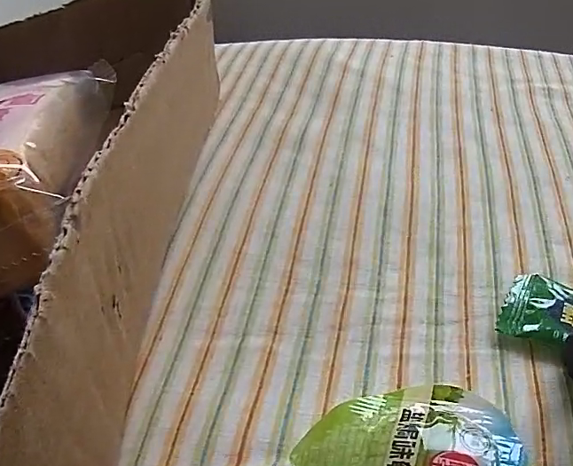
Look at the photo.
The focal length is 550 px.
striped worktop (x, y)	column 413, row 178
the box at pixel column 94, row 320 depth estimate	11.4 cm
